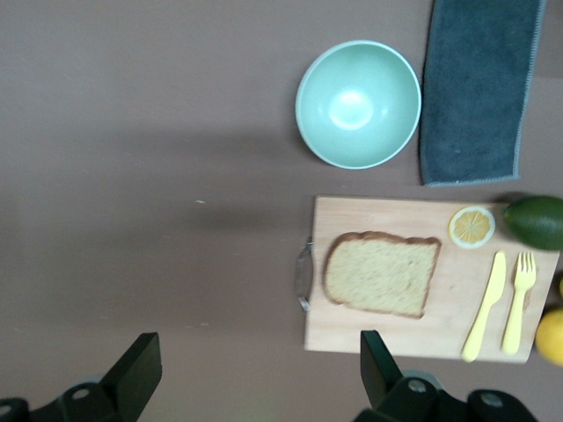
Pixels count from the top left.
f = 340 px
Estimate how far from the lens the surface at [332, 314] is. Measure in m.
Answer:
approximately 0.496 meters
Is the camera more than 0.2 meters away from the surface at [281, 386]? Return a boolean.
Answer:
true
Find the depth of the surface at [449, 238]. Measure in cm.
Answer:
approximately 45.4 centimeters
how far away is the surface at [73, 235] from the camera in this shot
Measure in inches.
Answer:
approximately 18.9 inches
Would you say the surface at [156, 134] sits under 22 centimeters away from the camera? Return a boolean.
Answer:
false
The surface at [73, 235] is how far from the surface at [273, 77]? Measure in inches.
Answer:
approximately 13.9 inches
